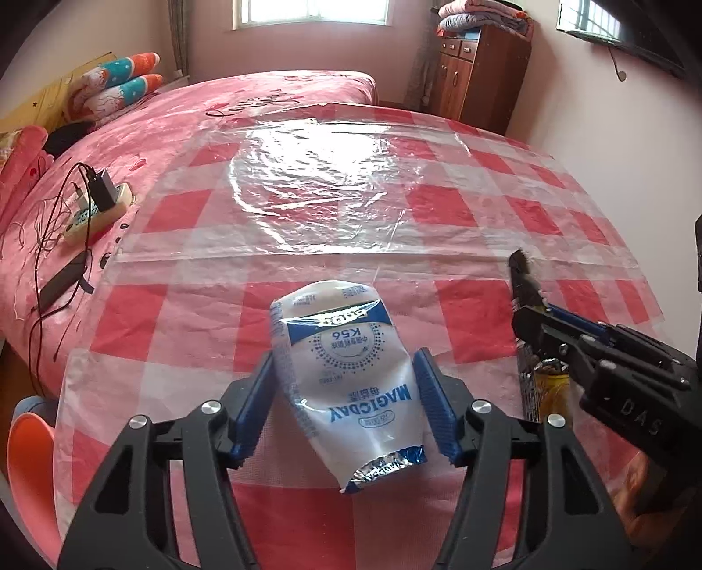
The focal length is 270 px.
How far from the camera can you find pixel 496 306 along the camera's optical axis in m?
0.153

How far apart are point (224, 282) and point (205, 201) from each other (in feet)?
0.325

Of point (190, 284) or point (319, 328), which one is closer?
point (319, 328)

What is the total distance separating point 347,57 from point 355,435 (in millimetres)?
2641

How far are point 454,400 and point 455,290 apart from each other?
0.302ft

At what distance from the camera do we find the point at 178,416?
4.08 inches

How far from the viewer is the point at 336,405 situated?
93mm

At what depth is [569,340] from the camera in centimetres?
9.2

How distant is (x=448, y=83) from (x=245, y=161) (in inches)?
71.44

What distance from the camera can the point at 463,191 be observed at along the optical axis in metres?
0.230

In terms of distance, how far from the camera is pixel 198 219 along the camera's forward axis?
0.621 ft

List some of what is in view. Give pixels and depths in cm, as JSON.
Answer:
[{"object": "checked plastic sheet", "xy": [443, 210], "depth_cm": 20.7}]

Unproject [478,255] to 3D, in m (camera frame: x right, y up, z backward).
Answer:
(0.096, 0.022, -0.178)

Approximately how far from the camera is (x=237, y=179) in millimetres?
224

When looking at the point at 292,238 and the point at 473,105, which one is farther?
the point at 473,105

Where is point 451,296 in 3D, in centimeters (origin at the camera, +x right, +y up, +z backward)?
(6.3, -0.6, -15.6)

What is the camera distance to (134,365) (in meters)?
0.115

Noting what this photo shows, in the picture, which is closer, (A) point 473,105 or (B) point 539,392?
(B) point 539,392
